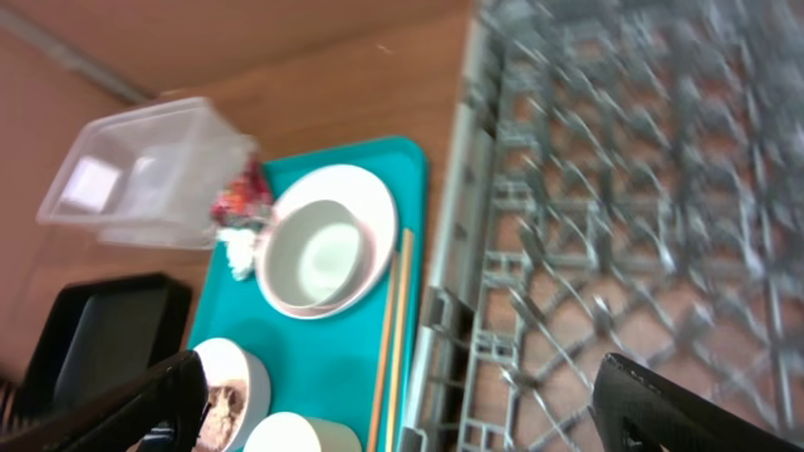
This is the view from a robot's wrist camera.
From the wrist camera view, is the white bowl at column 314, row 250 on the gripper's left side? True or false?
True.

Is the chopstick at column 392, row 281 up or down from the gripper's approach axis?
Down.

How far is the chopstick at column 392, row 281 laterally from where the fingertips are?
Left by 0.8 cm.

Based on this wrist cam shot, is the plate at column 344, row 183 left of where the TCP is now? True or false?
True.

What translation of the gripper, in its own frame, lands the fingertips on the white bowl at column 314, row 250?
Left by 10.1 cm; down by 15.7 cm; forward by 35.3 cm.

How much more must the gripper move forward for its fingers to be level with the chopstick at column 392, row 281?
Approximately 28.7 cm.

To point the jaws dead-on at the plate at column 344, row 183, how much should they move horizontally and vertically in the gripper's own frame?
Left by 6.7 cm; down by 8.7 cm.

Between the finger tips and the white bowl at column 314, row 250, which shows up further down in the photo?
The finger tips.

